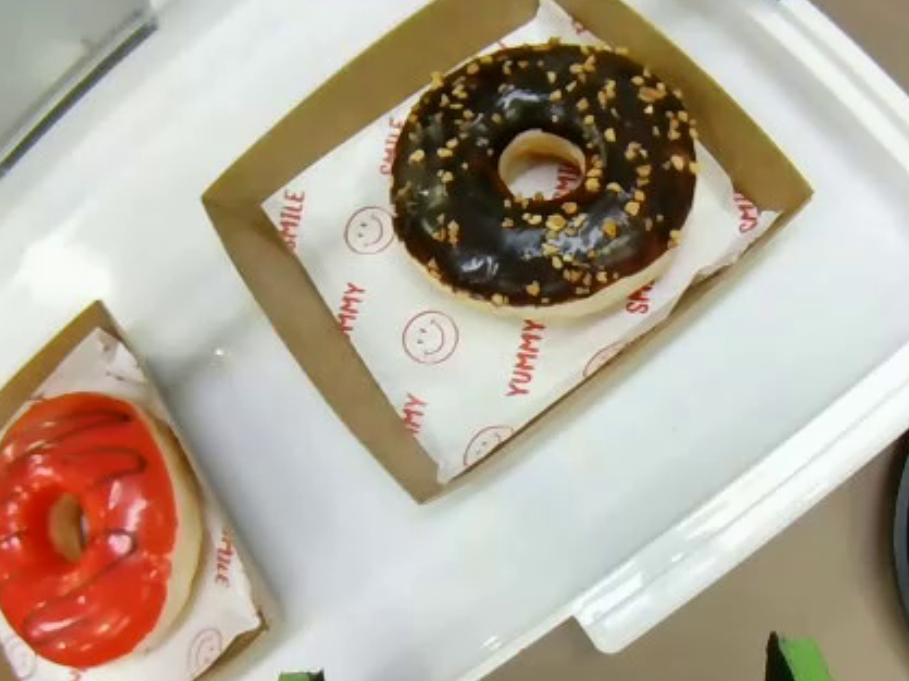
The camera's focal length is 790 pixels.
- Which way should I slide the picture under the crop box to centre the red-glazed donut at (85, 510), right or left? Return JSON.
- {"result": "right"}
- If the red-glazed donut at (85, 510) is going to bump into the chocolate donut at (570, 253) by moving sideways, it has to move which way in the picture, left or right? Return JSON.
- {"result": "right"}
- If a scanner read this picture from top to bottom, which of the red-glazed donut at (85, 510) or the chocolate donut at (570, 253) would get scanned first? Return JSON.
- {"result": "the chocolate donut"}
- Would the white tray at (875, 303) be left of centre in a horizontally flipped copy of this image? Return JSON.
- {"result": "yes"}
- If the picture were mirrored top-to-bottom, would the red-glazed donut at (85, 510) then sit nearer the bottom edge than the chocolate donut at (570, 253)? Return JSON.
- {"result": "no"}
